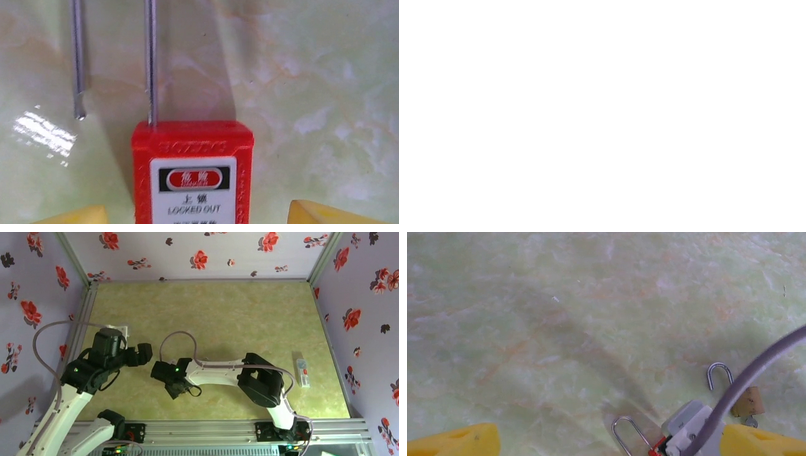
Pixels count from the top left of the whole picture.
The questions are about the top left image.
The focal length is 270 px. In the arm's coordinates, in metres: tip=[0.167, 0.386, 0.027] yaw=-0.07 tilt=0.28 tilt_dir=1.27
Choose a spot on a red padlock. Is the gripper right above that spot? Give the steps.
Red padlock: at (192, 200)
Where the gripper would land: (198, 215)
Gap right in the image ≈ -0.003 m
Gap up in the image ≈ 0.010 m
Image right, in the arm's axes = (cos(yaw), sin(yaw)) = (cos(-0.07), sin(-0.07)) = (0.998, -0.070)
Image up, in the arm's axes = (-sin(yaw), cos(yaw)) = (0.070, 0.998)
Move = gap right × image right + gap up × image up = -0.003 × (0.998, -0.070) + 0.010 × (0.070, 0.998) = (-0.002, 0.010) m
Target = tip + move = (0.167, 0.386) + (-0.002, 0.010) = (0.165, 0.396) m
Length of the move = √((-0.002)² + 0.010²) = 0.010 m
Lined up (within 0.02 m)? 0.010 < 0.02, so yes
